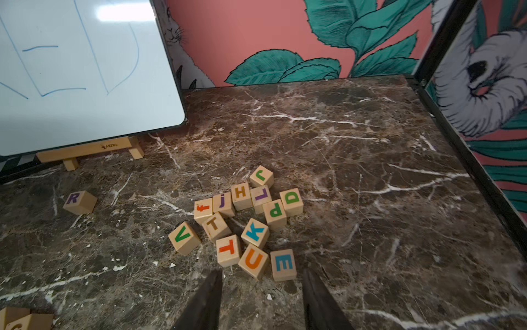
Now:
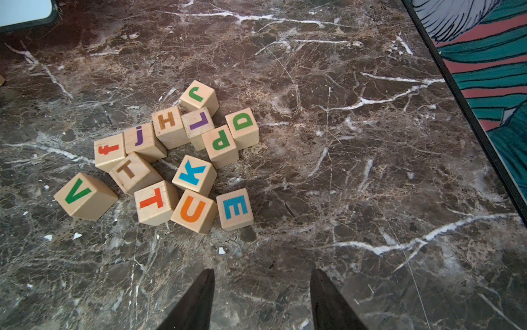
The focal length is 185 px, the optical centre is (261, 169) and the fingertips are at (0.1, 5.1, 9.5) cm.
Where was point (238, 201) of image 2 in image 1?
[286, 259]
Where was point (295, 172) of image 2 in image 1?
[330, 241]
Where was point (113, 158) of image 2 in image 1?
[205, 214]
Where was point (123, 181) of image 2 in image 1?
[210, 231]
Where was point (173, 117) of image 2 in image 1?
[245, 190]
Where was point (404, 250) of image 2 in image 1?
out of view
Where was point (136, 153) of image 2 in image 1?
[219, 212]
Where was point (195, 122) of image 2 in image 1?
[258, 195]
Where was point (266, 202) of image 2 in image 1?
[306, 263]
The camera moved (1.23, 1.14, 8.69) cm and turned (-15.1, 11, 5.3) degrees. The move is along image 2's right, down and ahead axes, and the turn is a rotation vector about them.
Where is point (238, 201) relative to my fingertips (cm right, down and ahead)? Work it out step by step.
Match in image 1: (286, 259)
Lens distortion: small
Corrected for the turn = (286, 259) rotated by (15.1, -11, -5.3) degrees = (255, 203)
Shift in x = 255 - 238 = 17 px
Pixels from centre = 255 - 261 = -6 px
Depth = (focal length * move right - pixels from centre * move ahead) / shift = (185 * 1.23 - (-6) * 8.69) / 17 = (227.55 - (-52.14)) / 17 = 279.69 / 17 = 16.5 cm
Right of the camera ≈ -2.0 cm
Down from the camera ≈ 2.7 cm
Offset = (right, down, depth) - fingertips = (-2.0, 2.7, 16.5) - (0.1, 5.1, 9.5) = (-2.1, -2.4, 7.0) cm
Between the fingers? no
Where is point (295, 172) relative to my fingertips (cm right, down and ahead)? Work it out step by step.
Match in image 1: (330, 241)
Lens distortion: small, but non-square pixels can throw off triangulation
Estimated depth ≈ 21.5 cm
Right of the camera = (x - centre x) * depth / focal length = (295 - 261) * 21.5 / 185 = 4.0 cm
Down from the camera = (y - centre y) * depth / focal length = (172 - 169) * 21.5 / 185 = 0.3 cm
Offset = (right, down, depth) - fingertips = (4.0, 0.3, 21.5) - (0.1, 5.1, 9.5) = (3.9, -4.8, 12.0) cm
Between the fingers? no
